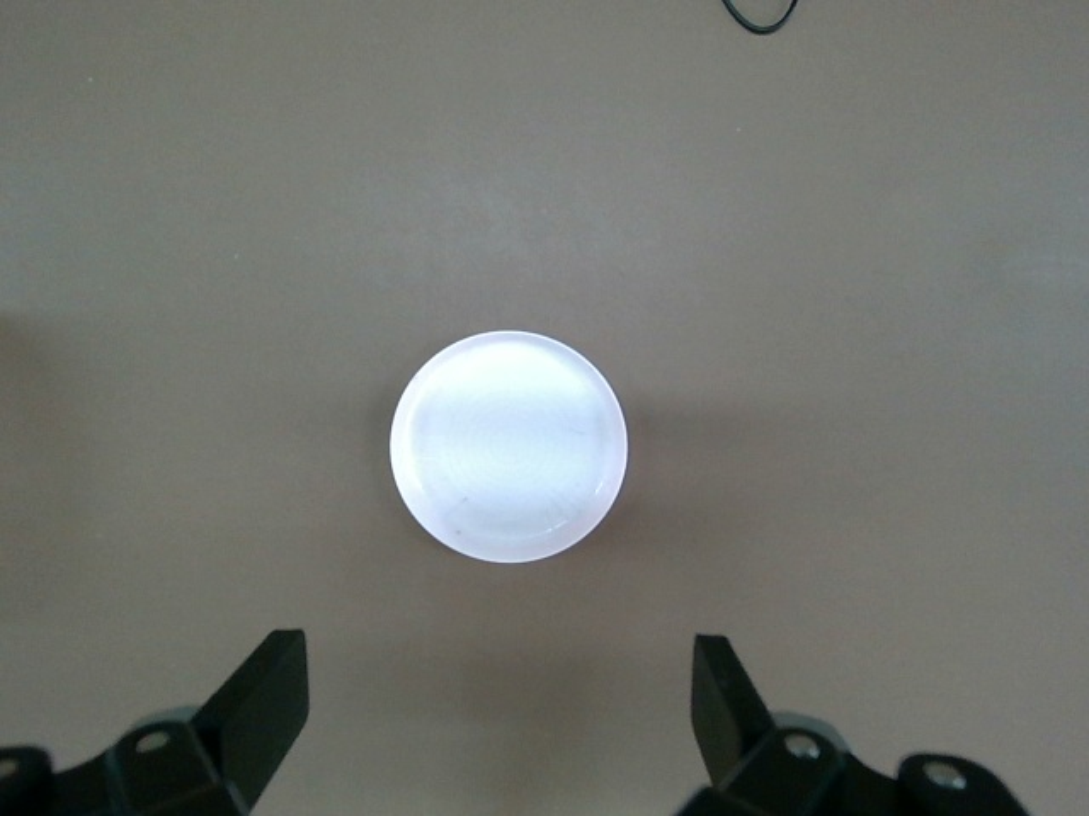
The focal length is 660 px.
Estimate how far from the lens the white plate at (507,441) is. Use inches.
It's roughly 20.8 inches from the lens.
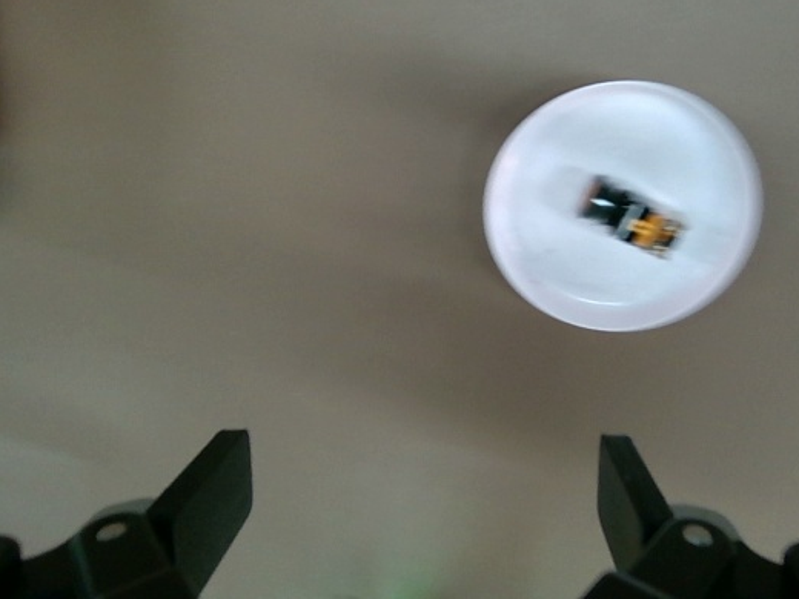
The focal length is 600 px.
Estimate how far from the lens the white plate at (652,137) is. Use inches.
It's roughly 16.1 inches from the lens.
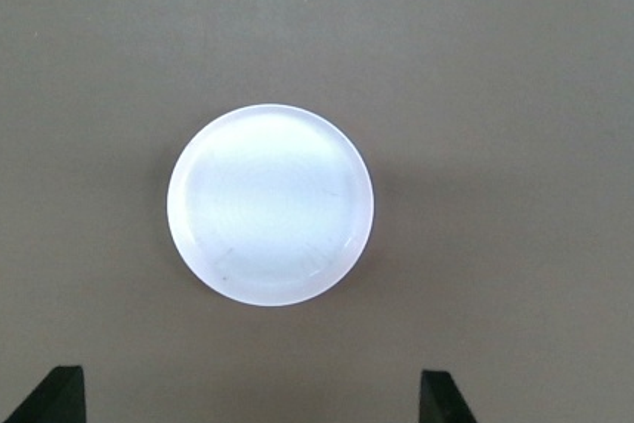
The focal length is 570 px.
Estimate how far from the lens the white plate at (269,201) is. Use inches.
It's roughly 20.7 inches from the lens.
